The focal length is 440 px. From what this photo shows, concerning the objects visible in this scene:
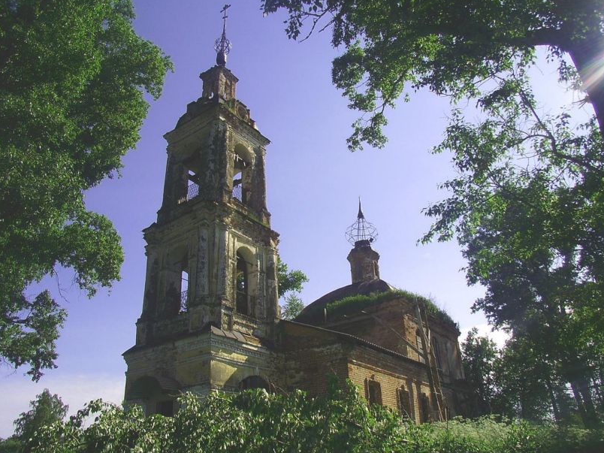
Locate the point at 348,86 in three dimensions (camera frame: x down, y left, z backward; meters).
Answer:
(-3.41, -1.13, -10.75)

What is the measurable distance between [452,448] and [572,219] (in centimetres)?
669

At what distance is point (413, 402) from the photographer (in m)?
15.7

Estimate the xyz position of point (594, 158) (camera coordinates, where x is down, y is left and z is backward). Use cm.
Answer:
(-152, -651, -976)

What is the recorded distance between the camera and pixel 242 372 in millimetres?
12145

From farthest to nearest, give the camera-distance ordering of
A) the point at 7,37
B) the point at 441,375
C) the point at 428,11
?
the point at 441,375, the point at 7,37, the point at 428,11

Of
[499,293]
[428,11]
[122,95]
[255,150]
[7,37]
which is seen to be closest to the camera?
[428,11]

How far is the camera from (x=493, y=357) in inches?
1195

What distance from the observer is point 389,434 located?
259 inches

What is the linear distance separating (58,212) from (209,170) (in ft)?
18.8

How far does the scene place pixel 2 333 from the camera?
16270mm

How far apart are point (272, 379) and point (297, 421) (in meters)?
7.36

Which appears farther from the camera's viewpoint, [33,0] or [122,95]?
[122,95]

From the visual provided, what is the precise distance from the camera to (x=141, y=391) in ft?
39.6

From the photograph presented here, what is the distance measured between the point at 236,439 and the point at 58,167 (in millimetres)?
6903

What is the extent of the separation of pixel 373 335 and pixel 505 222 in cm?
854

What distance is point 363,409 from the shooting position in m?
6.51

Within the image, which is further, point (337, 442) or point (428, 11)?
point (428, 11)

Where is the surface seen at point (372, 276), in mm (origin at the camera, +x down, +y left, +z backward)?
(2790, -3932, -24444)

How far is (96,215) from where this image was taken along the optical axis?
1122 cm

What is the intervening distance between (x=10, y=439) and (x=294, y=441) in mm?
46497

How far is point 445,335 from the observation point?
22.9 metres

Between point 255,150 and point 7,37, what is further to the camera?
point 255,150
